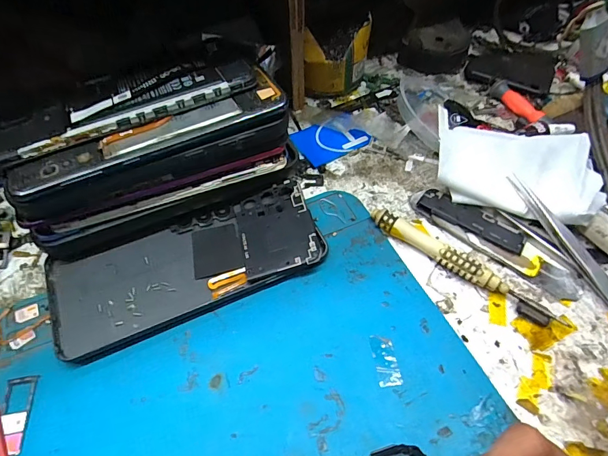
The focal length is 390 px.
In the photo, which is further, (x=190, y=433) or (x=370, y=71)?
(x=370, y=71)

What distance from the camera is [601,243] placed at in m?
0.251

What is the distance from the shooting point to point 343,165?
30.5cm

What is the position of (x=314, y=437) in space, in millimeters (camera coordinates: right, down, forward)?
(5, 103, 193)

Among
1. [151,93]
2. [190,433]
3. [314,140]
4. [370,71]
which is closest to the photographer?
[190,433]

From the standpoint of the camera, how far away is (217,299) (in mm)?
231

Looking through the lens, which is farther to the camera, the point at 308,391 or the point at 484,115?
the point at 484,115

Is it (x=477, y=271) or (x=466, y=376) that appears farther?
(x=477, y=271)

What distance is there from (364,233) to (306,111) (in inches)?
5.32

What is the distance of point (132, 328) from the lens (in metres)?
0.223

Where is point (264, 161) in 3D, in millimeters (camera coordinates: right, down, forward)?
(-26, -44, 259)

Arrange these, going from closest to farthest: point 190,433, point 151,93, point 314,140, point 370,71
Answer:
point 190,433, point 151,93, point 314,140, point 370,71

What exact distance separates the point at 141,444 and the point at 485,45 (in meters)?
0.450

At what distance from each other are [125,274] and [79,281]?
2.6cm

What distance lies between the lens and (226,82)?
233 millimetres

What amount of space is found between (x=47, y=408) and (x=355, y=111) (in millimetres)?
294

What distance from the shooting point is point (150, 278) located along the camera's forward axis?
0.788ft

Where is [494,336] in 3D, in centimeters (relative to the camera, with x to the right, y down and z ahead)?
(10.8, 6.2, 22.3)

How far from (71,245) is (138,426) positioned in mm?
113

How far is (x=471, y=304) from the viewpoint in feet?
0.771

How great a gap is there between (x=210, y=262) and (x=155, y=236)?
1.70 inches

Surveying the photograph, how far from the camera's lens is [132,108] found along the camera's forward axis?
0.729 ft

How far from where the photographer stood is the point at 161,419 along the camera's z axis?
20.1 centimetres
